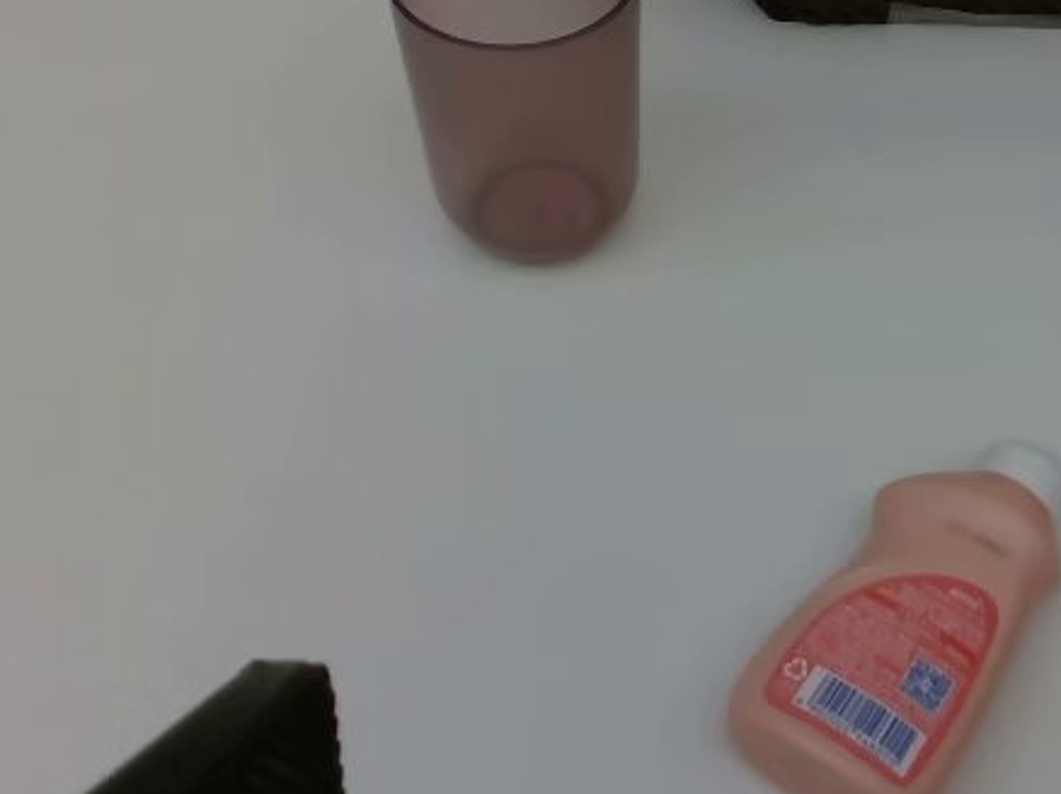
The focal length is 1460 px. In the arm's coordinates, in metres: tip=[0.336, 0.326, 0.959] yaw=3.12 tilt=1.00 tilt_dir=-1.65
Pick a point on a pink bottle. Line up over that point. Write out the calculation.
Pink bottle: at (907, 654)
Where the gripper would land: below the picture
Error right in the picture ≈ 0.055 m
Error up in the picture ≈ 0.095 m
Picture right, in the arm's axes = (cos(yaw), sin(yaw)) = (cos(3.12), sin(3.12)) = (-1.000, 0.022)
Picture up, in the arm's axes = (-sin(yaw), cos(yaw)) = (-0.022, -1.000)
Move = error right * picture right + error up * picture up = 0.055 * (-1.000, 0.022) + 0.095 * (-0.022, -1.000) = (-0.057, -0.094) m
New position = tip + move = (0.336, 0.326) + (-0.057, -0.094) = (0.279, 0.232) m
Distance to move = sqrt((-0.057)^2 + (-0.094)^2) = 0.110 m
Lined up before moving (within 0.02 m)? 0.110 >= 0.02, so no
